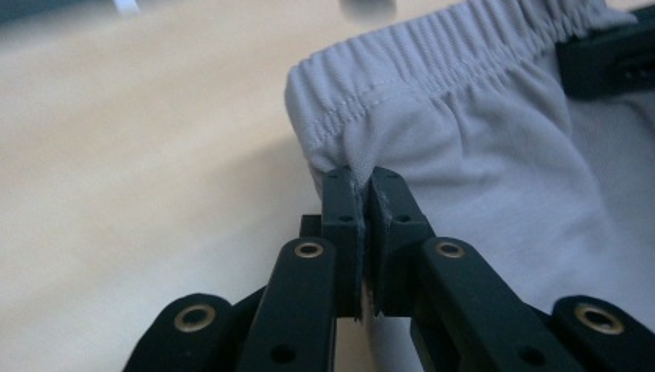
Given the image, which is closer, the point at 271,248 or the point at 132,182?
the point at 271,248

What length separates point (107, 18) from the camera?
1.061ft

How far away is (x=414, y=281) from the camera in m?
0.077

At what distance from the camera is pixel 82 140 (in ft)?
0.801

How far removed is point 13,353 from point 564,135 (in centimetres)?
27.9

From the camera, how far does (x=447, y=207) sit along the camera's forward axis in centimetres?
13.5

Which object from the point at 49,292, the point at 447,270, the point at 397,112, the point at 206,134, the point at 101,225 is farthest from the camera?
the point at 206,134

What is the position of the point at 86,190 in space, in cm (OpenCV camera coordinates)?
(-15.8, 0.3, 22.2)

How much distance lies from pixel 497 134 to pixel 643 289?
105 millimetres

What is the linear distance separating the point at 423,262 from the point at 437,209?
70mm

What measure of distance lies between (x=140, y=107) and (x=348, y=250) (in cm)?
24.8

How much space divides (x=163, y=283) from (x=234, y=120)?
12.5 cm

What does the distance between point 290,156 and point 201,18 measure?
19.1cm

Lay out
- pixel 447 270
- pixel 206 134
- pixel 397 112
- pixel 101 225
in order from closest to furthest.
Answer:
pixel 447 270, pixel 397 112, pixel 101 225, pixel 206 134

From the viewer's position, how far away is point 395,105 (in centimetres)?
12.5

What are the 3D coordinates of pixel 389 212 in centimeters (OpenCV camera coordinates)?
(1.5, 0.6, 8.1)

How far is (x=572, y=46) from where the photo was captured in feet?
0.409

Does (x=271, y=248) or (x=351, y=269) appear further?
(x=271, y=248)

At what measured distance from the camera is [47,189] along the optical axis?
8.75 inches

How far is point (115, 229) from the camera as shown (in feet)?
0.679

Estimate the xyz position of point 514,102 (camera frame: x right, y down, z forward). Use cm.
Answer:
(7.6, -3.4, 13.7)

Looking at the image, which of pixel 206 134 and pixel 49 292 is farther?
pixel 206 134

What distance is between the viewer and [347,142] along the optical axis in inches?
4.68
